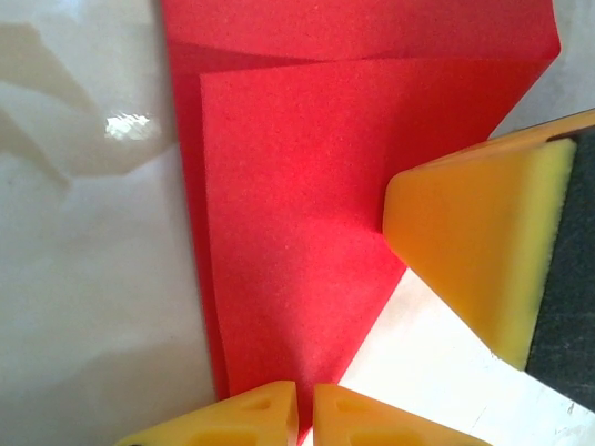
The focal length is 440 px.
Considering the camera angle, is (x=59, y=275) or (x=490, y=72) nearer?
(x=59, y=275)

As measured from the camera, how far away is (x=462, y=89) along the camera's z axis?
0.101 m

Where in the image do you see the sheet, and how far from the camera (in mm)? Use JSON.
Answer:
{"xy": [320, 173], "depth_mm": 84}

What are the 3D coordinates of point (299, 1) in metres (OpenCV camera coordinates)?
(0.000, -0.037, 0.075)

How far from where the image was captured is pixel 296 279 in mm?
86

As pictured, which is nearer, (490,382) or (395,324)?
(395,324)

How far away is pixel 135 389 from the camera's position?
73 millimetres

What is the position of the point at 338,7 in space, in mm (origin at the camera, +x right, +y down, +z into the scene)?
(7, -39, 80)

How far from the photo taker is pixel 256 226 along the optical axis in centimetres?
7.9

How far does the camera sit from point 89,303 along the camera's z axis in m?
0.066

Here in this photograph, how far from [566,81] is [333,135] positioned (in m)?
0.084

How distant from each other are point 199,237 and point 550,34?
10.6cm

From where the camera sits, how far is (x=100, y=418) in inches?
2.79

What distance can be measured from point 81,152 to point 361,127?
2.01 inches

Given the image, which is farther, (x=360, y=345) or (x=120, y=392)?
(x=360, y=345)

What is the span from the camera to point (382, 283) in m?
0.099

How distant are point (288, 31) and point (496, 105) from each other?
0.062m

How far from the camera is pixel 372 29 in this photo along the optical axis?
0.085m
